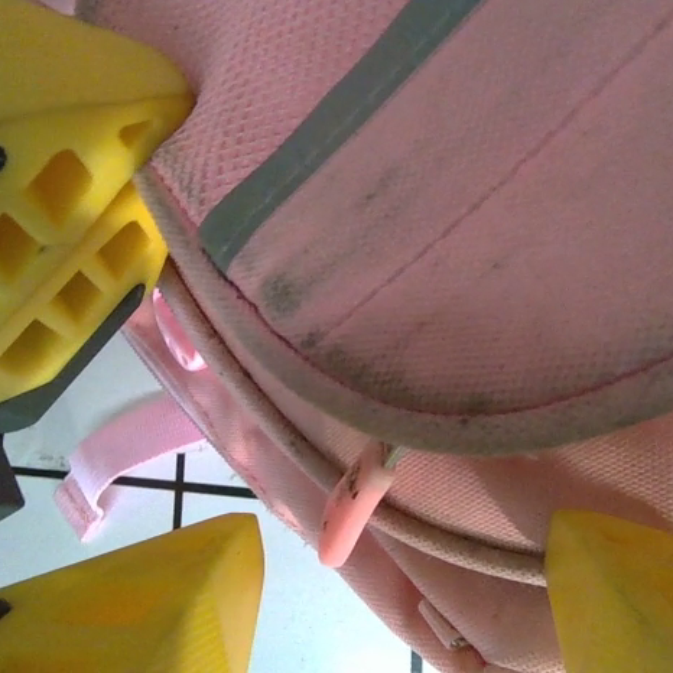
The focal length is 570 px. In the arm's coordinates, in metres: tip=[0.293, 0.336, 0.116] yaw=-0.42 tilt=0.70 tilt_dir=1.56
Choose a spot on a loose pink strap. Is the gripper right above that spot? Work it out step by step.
Loose pink strap: pixel (109, 478)
Spot straight below the gripper: (414, 535)
Error right in the picture ≈ -0.158 m
Error up in the picture ≈ 0.001 m
Picture right, in the arm's axes = (cos(yaw), sin(yaw)) = (cos(-0.42), sin(-0.42)) = (0.913, -0.408)
Picture up, in the arm's axes = (-sin(yaw), cos(yaw)) = (0.408, 0.913)
Move = error right × picture right + error up × picture up = -0.158 × (0.913, -0.408) + 0.001 × (0.408, 0.913) = (-0.144, 0.065) m
Goal = tip + move = (0.293, 0.336) + (-0.144, 0.065) = (0.149, 0.401) m
Length of the move = √((-0.144)² + 0.065²) = 0.158 m
Lined up (within 0.02 m)? 0.158 ≥ 0.02, so no
